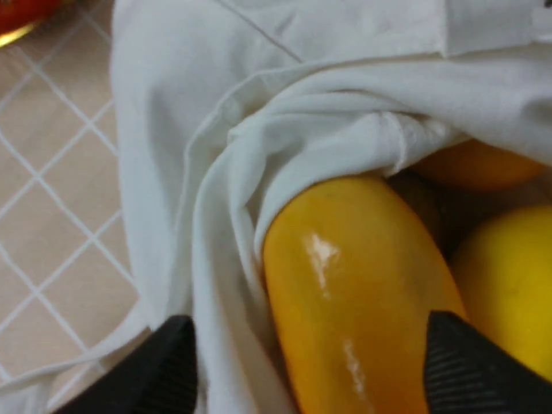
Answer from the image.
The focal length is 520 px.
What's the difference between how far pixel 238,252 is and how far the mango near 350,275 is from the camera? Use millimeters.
Around 25 mm deeper.
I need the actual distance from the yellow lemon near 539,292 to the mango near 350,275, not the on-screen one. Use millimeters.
Close to 70 mm.
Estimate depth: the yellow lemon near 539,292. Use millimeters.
It's about 181 mm away.
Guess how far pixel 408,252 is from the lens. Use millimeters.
Approximately 168 mm.
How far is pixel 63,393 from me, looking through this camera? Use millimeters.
Estimated at 247 mm.
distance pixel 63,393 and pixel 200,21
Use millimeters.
Best guess: 180 mm.
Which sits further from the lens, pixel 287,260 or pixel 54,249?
Pixel 54,249 is farther.
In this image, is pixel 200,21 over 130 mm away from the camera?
yes
